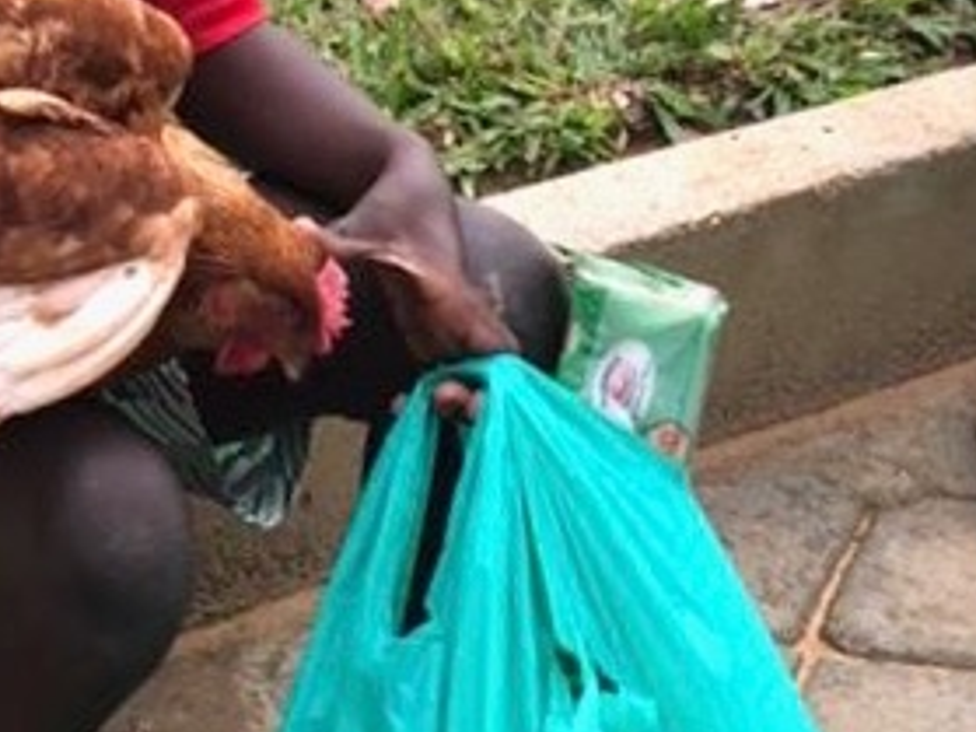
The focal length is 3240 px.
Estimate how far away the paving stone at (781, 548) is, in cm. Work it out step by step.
Endpoints: (787, 477), (787, 646)
Real span ~ 16.5 cm
Apparent span = 646 - 477 = 169 px
Depth = focal length * real span / apparent span = 3240 * 16.5 / 169 = 316.3 cm
